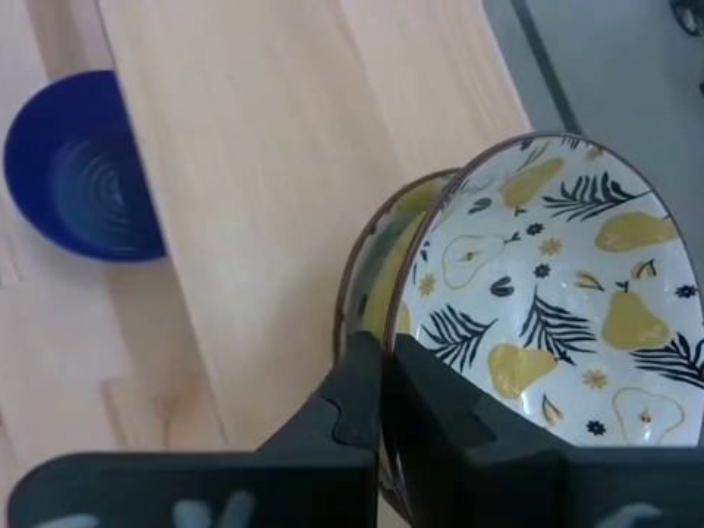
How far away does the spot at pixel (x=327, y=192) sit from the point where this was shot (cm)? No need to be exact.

About 19 centimetres.

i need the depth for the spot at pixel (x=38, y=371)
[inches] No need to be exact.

About 10 inches.

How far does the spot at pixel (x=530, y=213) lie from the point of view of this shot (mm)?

About 152 millimetres.

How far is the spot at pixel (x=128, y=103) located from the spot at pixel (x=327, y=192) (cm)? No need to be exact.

About 8 centimetres.

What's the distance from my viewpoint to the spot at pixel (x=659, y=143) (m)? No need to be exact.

About 1.80 metres.

